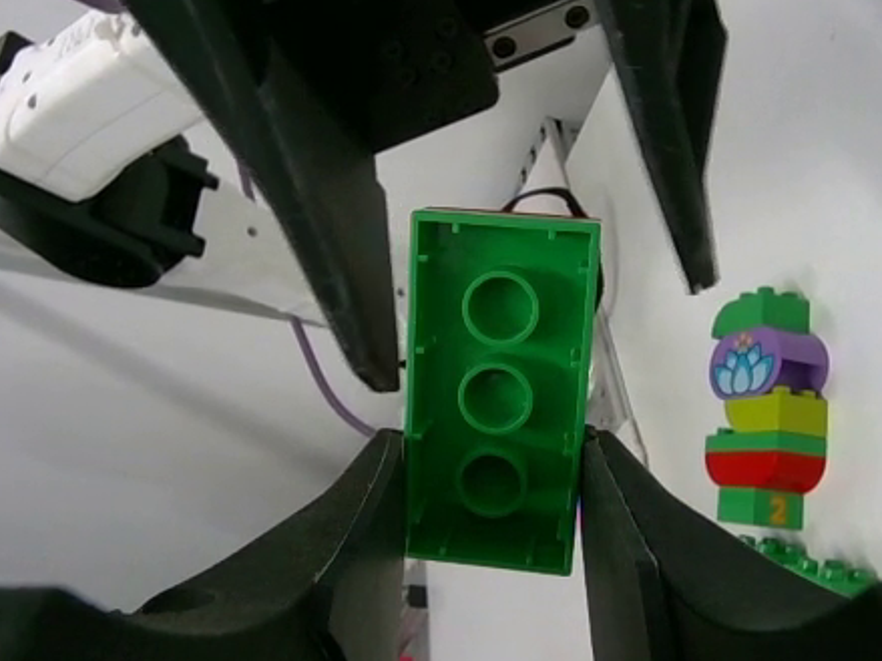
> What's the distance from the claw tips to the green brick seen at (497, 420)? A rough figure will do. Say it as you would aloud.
One centimetre.
